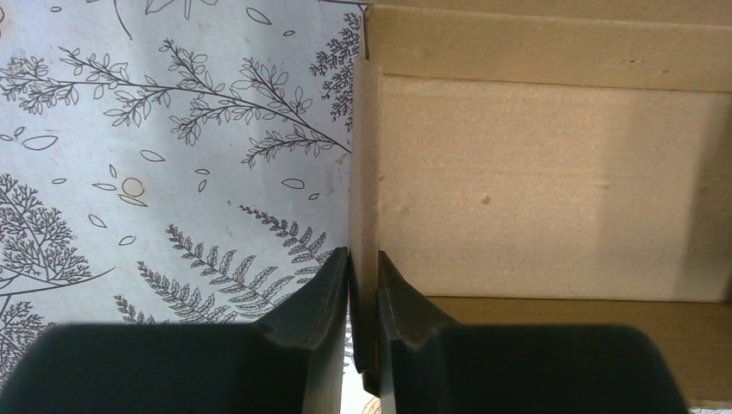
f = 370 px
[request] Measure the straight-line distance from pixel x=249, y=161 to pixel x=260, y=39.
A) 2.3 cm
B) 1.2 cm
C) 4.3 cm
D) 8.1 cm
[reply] C
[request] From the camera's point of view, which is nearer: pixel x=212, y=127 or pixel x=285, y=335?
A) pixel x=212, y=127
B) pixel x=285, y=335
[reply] B
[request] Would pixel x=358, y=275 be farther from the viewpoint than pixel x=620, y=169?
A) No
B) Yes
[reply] A
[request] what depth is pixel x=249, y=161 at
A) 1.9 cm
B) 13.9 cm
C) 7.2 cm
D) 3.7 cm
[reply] B
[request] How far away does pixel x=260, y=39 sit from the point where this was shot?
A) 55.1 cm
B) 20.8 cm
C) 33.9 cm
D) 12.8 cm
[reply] D
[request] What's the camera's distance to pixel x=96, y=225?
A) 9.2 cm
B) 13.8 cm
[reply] B
